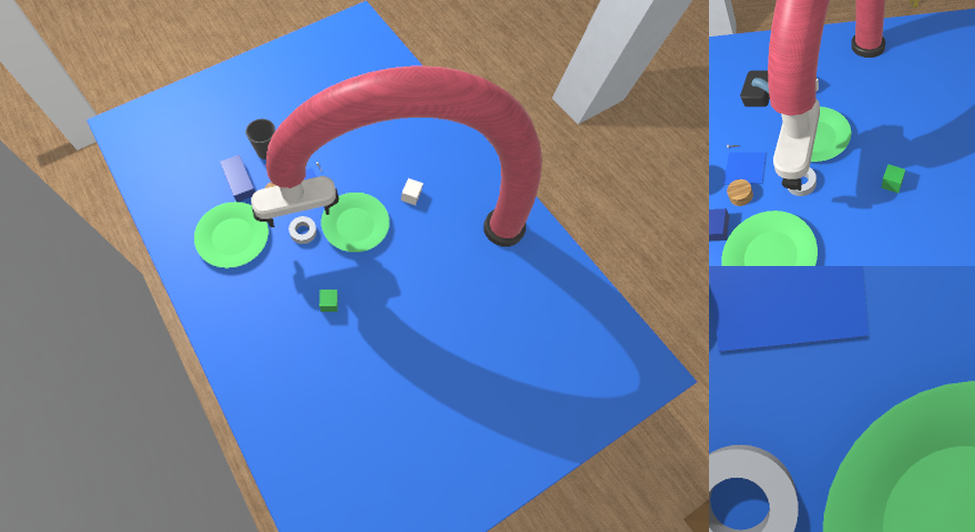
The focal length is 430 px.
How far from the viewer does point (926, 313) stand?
9.07 inches

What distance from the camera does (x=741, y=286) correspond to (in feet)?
0.705

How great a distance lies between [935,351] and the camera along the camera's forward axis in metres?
0.231

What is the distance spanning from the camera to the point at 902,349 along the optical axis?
0.750 ft

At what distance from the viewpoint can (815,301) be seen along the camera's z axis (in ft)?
0.722

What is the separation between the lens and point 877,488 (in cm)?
21.8

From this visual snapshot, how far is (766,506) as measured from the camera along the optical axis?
219 millimetres

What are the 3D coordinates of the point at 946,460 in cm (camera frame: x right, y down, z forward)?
(5.4, 3.3, 22.8)

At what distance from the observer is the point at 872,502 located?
0.715 feet

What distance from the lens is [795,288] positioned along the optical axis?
21.9 centimetres
